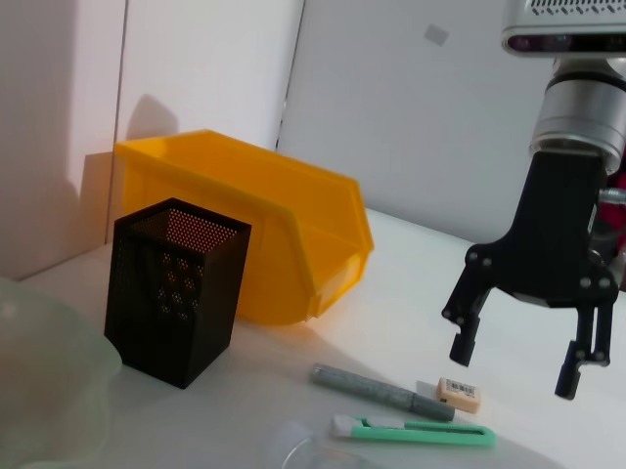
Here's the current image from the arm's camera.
<question>5.9cm: is the pen holder wider than that? Return a boolean.</question>
<answer>true</answer>
